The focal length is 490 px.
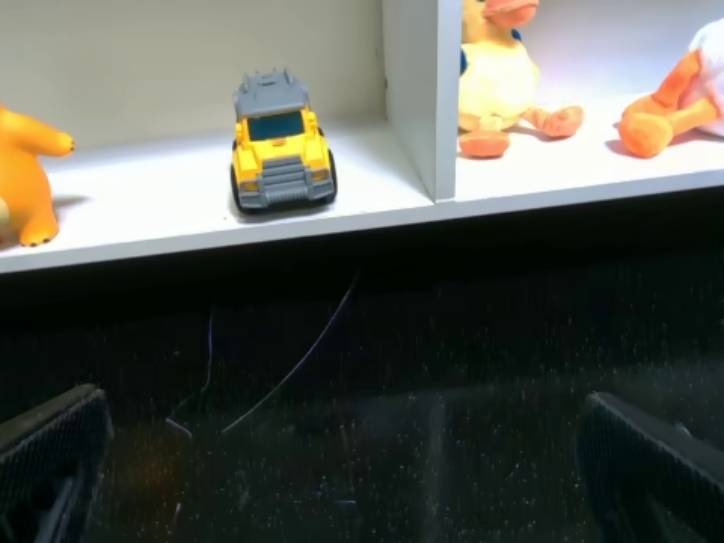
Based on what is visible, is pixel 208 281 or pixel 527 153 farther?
pixel 208 281

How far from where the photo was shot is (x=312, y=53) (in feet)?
1.380

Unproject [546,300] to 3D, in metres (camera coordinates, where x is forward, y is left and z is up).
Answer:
(0.379, -0.136, -0.022)

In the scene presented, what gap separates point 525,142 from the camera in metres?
0.349

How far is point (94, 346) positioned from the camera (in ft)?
1.168

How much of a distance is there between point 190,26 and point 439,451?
0.378 metres

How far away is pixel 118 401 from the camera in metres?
0.308

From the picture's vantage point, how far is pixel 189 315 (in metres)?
0.382

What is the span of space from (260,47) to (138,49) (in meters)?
0.104

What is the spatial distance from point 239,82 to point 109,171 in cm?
13.7

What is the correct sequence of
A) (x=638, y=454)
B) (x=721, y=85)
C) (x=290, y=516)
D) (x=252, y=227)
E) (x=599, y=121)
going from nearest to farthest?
(x=638, y=454) < (x=290, y=516) < (x=252, y=227) < (x=721, y=85) < (x=599, y=121)

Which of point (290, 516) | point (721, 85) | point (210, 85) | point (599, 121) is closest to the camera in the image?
point (290, 516)

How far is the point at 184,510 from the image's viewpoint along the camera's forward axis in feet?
0.803

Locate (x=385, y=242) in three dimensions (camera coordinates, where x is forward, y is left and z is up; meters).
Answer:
(0.459, -0.020, 0.027)

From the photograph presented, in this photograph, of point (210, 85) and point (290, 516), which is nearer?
point (290, 516)

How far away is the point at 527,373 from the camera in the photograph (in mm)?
319

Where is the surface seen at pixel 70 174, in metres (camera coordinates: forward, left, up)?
(0.384, 0.244, 0.082)

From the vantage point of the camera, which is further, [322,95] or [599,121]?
[322,95]

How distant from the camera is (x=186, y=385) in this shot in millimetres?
319

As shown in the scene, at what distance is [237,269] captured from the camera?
0.435 m

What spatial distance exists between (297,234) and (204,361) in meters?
0.122

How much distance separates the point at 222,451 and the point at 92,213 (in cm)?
18.3

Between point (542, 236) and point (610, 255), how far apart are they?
0.185 ft
